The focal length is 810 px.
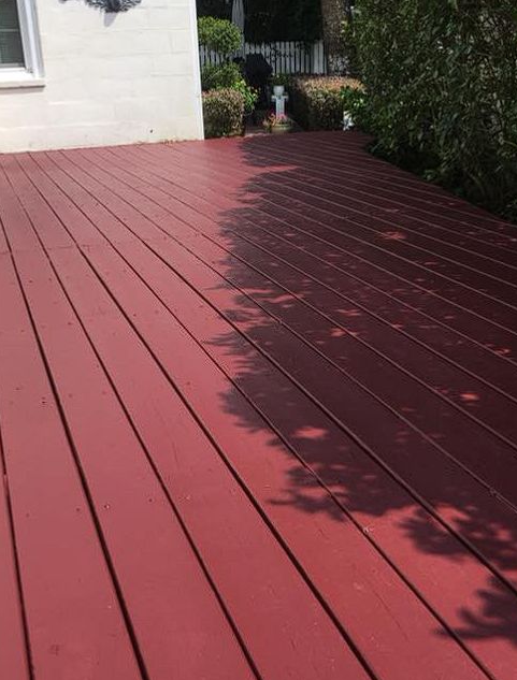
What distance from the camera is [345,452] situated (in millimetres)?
2456

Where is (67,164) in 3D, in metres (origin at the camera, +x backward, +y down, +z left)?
(-8.24, -1.80, 1.97)

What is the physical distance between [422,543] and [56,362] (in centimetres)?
170

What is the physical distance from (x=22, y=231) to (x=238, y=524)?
3.73 meters

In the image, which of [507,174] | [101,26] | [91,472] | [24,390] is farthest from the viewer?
[101,26]

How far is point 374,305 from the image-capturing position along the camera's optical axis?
3.76 meters

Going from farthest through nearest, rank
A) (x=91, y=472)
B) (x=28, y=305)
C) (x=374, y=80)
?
(x=374, y=80)
(x=28, y=305)
(x=91, y=472)

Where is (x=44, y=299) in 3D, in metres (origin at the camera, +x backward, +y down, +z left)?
(-3.91, -0.20, 1.05)

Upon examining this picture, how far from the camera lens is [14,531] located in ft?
6.78

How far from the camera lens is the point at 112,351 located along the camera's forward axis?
324cm

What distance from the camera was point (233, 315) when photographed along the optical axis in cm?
366

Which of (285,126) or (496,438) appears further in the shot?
(285,126)

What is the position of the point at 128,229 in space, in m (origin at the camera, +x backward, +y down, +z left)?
(-5.24, -0.72, 0.85)

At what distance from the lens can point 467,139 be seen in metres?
5.50

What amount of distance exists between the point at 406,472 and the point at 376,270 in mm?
2136

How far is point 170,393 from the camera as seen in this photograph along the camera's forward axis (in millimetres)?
2876

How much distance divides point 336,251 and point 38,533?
2998mm

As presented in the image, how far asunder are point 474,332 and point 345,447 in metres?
1.16

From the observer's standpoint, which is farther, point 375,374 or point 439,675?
point 375,374

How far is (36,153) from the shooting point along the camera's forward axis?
9.19 metres

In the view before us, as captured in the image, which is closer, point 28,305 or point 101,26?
point 28,305

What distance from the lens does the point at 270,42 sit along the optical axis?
18.4 m

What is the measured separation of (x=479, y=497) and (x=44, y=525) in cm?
117
